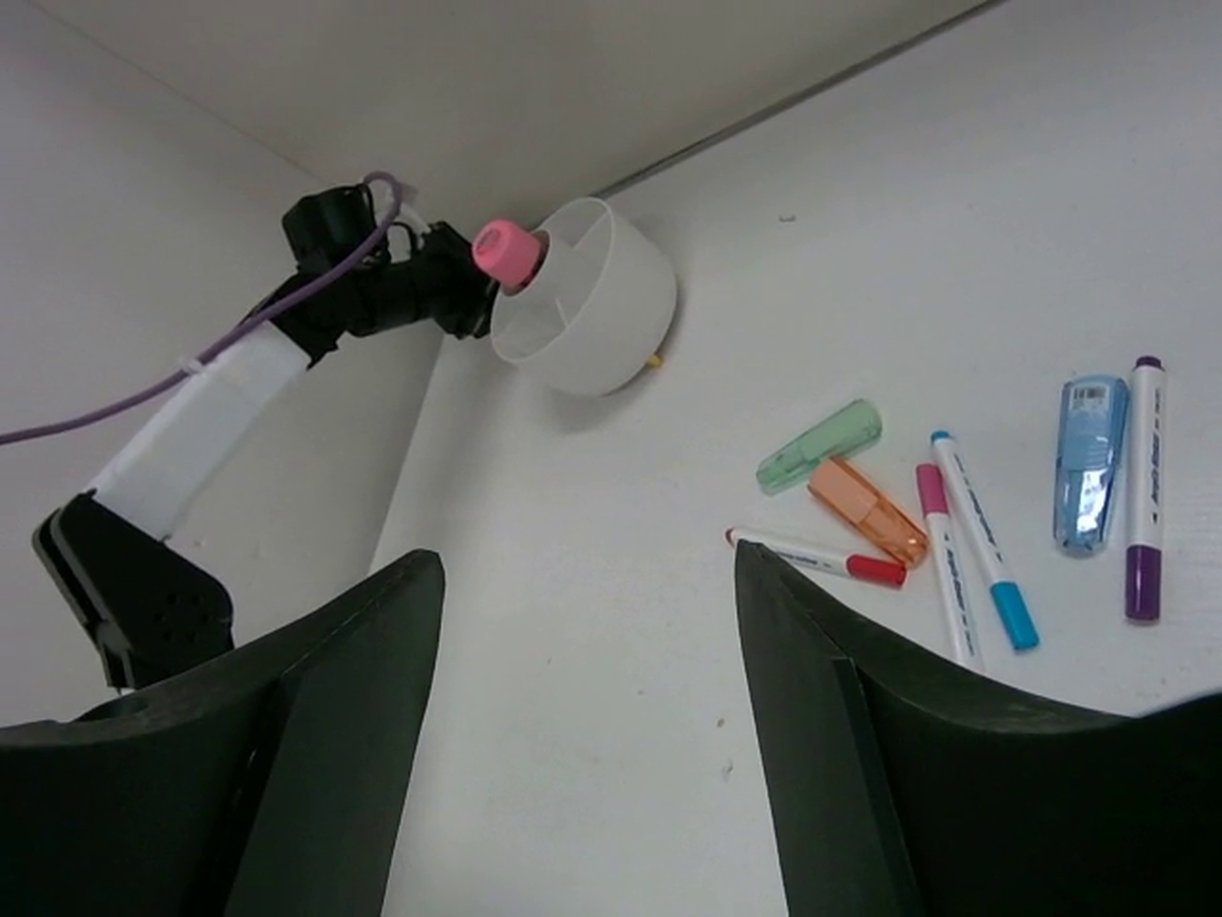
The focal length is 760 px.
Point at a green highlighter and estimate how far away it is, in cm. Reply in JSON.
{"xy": [854, 428], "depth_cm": 45.0}
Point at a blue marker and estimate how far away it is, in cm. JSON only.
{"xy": [965, 505], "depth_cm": 38.6}
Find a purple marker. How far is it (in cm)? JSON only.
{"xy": [1148, 390], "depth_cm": 34.2}
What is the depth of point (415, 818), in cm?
62.8
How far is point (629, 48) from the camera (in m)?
0.641
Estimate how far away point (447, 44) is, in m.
0.681
